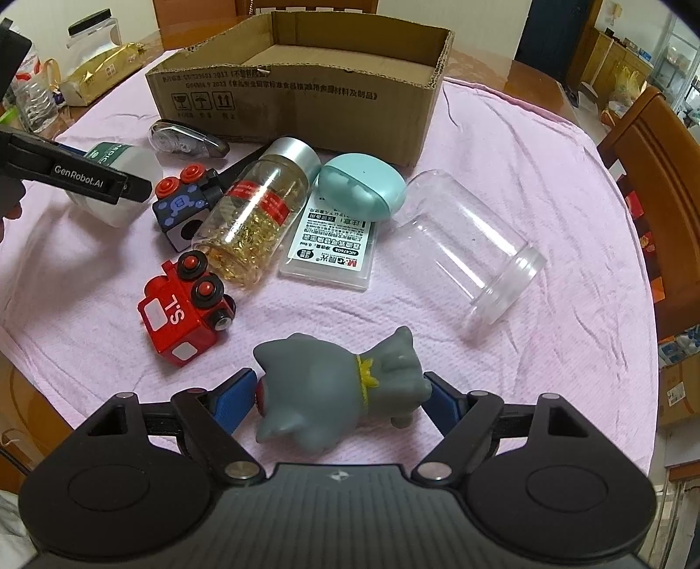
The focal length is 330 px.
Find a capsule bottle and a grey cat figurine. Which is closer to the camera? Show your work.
Capsule bottle: pixel (253, 210), depth ~ 16.5 cm
Grey cat figurine: pixel (337, 389), depth ~ 11.1 cm
Depths: 11.1 < 16.5
Closer: grey cat figurine
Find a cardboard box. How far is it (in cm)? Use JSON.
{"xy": [306, 92], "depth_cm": 19.7}
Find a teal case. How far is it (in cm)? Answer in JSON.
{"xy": [362, 188], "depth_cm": 19.0}
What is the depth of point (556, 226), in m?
0.221
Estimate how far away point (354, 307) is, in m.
0.186
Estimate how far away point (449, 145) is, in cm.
26.3
